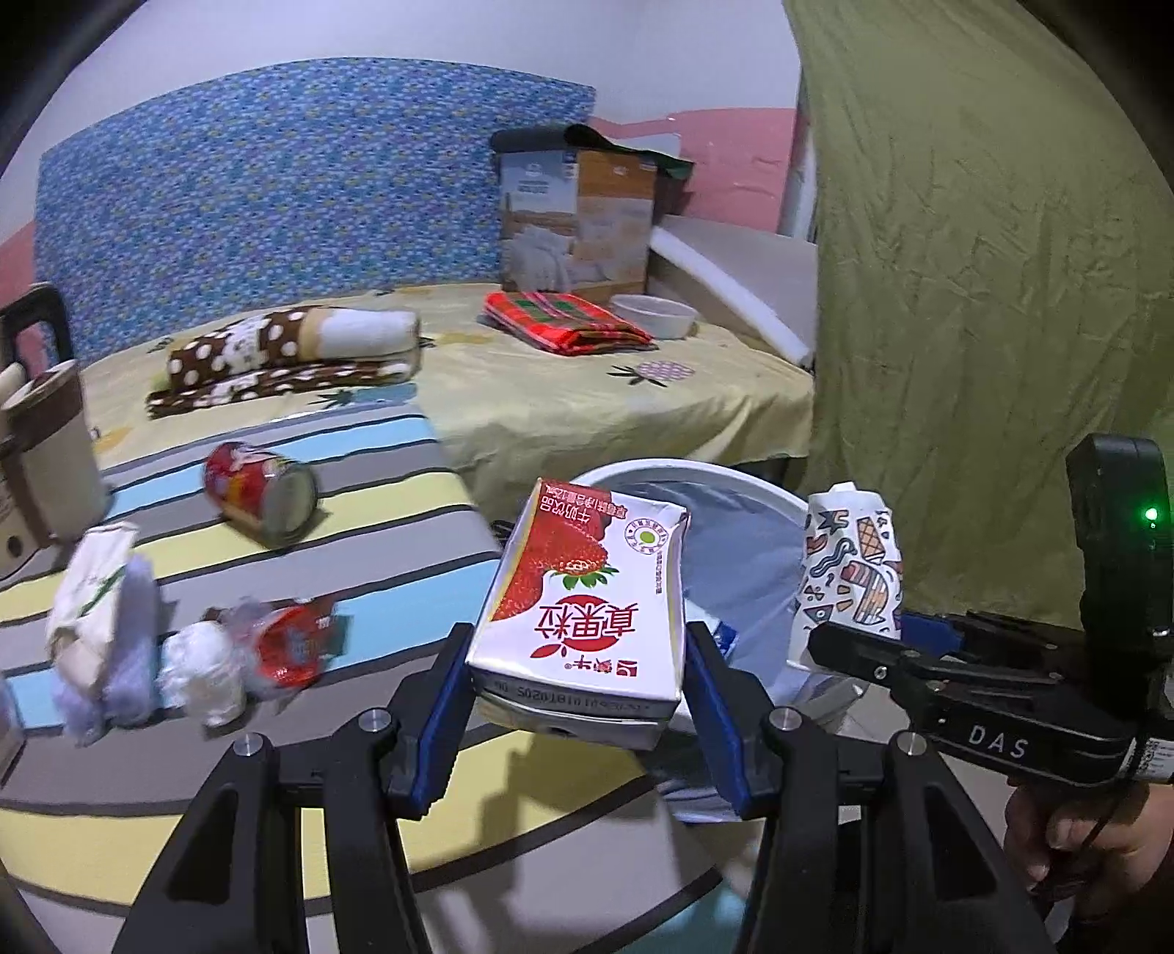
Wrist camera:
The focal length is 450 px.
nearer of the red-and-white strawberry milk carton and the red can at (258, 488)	the red-and-white strawberry milk carton
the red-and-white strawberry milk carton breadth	1.9 in
